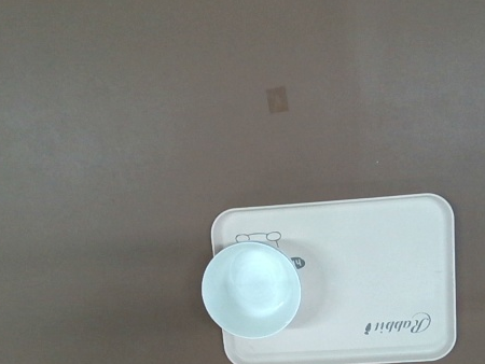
Query: Does the tray at (373, 259) come after or before the image centre in a left-to-right scan?
(1) after
(2) before
Result: 1
Query: Pulling the tray at (373, 259) to centre it in the picture: is the trailing edge its right or left side?
(1) right
(2) left
Result: 1
